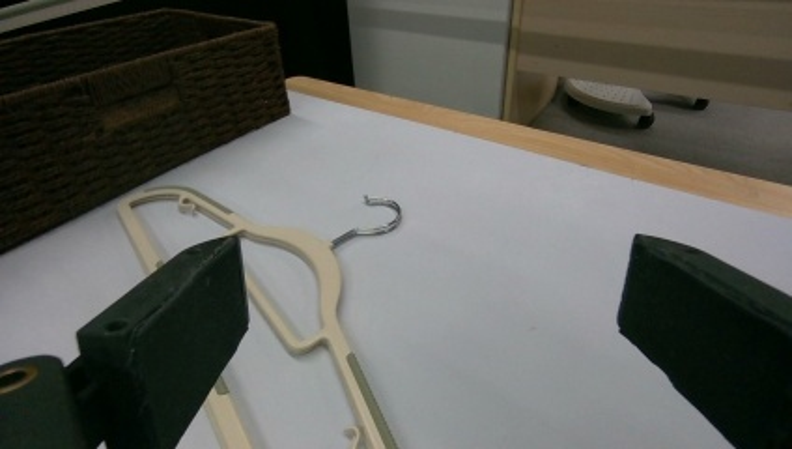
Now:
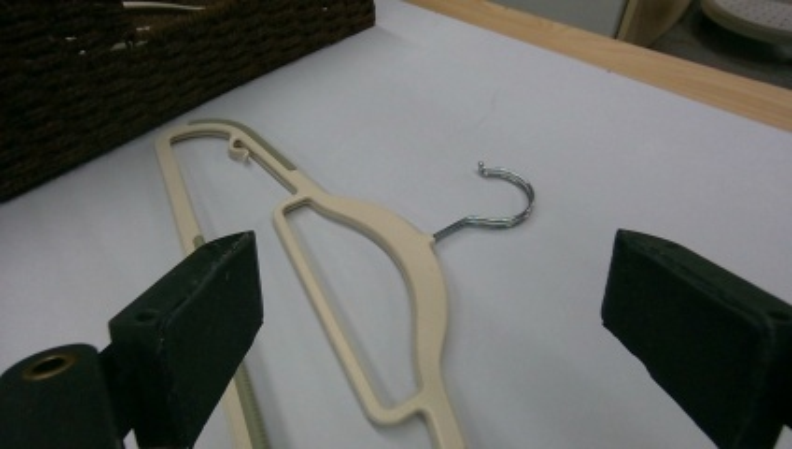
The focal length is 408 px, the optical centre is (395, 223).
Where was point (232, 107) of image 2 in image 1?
[179, 178]
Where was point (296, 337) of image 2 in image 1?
hidden
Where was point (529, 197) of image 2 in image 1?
[398, 212]
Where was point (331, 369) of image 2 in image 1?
[262, 329]
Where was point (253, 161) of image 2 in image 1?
[198, 213]
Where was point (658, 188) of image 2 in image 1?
[481, 198]
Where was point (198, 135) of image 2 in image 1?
[153, 199]
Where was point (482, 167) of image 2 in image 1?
[367, 198]
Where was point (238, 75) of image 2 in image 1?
[182, 155]
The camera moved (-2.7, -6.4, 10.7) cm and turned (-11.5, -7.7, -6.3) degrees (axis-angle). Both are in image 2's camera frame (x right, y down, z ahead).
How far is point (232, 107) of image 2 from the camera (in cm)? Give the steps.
In image 1: (179, 178)
Lens distortion: small
Without the rotation = (179, 178) rotated by (11.5, 7.7, 6.3) degrees = (247, 77)
Parallax in y = 77 - 107 = -30 px
Pixels from centre = 77 - 223 = -146 px
Depth = (focal length · move down - pixels from centre · move ahead) / parallax = (408 · (-6.4) - (-146) · 10.7) / (-30) = (-2611.2 - (-1562.2)) / (-30) = -1049 / (-30) = 35.0 cm
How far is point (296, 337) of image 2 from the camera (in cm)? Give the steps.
In image 1: hidden, so can't triangulate
Estimated depth ≈ 20.9 cm
